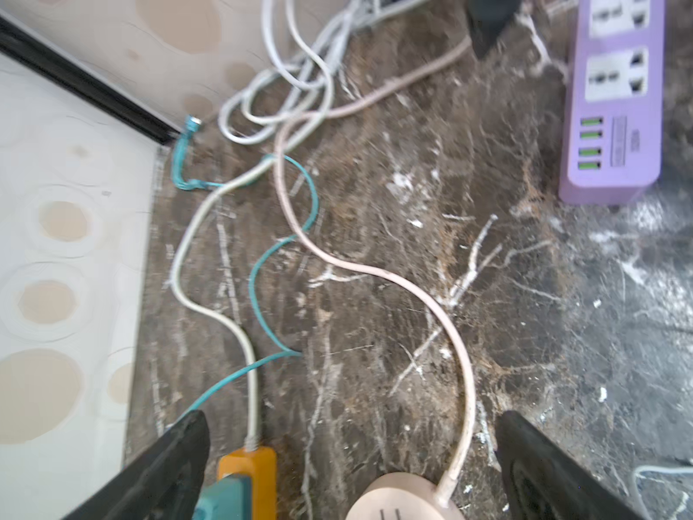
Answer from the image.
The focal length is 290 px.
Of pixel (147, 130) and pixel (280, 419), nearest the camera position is pixel (280, 419).
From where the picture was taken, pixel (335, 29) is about 38.3 cm away.
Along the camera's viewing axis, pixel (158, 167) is 53.7 cm out.
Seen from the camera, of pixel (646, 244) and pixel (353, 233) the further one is pixel (353, 233).
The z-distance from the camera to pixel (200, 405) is 36.6 cm.
